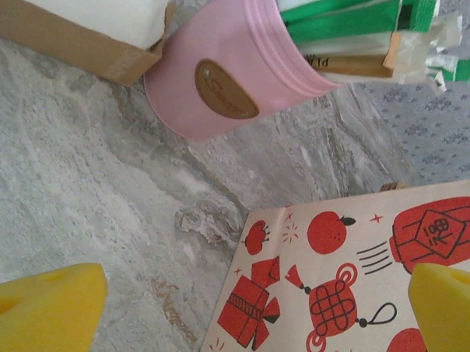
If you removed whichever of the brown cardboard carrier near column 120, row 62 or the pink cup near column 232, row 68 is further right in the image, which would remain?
The brown cardboard carrier.
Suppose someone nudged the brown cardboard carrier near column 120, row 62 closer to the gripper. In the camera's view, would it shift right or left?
Right.
